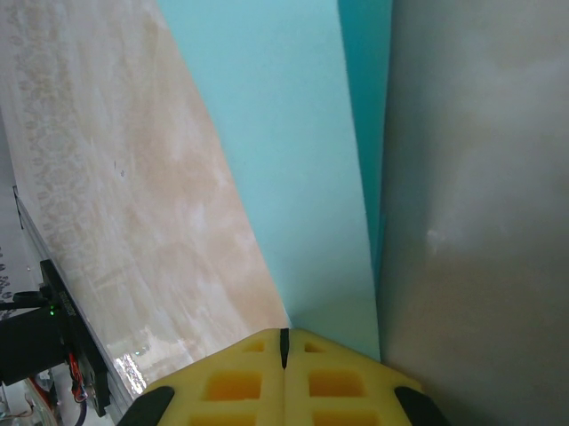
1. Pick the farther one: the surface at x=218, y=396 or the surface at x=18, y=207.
the surface at x=18, y=207
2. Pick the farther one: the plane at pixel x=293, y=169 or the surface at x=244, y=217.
the surface at x=244, y=217
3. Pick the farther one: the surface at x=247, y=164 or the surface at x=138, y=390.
the surface at x=138, y=390
